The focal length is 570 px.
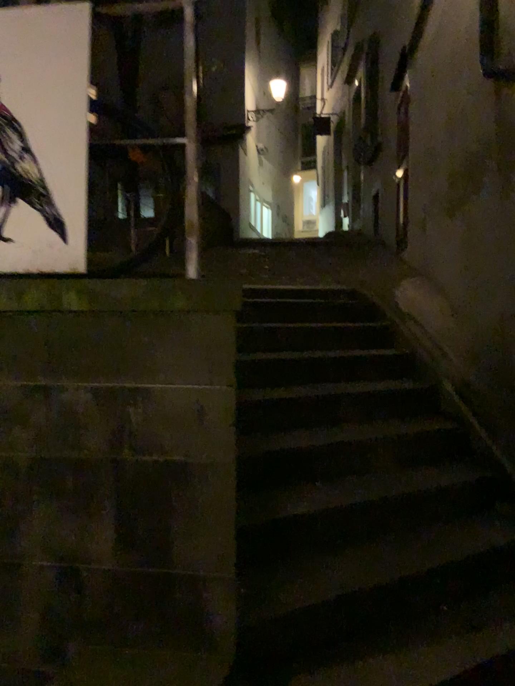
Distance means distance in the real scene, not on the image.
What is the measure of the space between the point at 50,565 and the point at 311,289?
3.31m

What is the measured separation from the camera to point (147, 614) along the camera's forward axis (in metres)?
1.83

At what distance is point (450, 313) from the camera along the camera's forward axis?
4016 millimetres

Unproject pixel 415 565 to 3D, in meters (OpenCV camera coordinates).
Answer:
(0.64, 0.93, 2.30)

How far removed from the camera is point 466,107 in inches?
144

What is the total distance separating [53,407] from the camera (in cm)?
185

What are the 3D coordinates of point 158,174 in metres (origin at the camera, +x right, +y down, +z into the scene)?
(-0.36, -0.59, 2.07)

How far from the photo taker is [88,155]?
6.15 feet

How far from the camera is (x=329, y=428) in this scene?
3.11 meters

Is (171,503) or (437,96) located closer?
(171,503)

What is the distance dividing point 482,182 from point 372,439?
1.72m

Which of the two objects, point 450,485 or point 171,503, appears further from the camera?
point 450,485

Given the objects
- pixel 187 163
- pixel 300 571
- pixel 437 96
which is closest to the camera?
pixel 187 163

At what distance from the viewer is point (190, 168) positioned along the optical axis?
189cm

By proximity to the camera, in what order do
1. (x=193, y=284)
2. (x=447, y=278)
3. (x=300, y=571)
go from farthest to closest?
(x=447, y=278), (x=300, y=571), (x=193, y=284)

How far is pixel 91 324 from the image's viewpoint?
5.95 ft

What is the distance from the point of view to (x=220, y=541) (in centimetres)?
178

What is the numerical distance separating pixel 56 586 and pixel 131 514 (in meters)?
0.36

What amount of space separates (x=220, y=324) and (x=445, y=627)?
146 cm

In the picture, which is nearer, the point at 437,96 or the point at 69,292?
the point at 69,292

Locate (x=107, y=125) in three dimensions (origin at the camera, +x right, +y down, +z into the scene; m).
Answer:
(-0.52, -0.73, 1.99)

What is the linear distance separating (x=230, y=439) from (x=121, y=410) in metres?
0.36

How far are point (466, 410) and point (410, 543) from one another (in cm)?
122
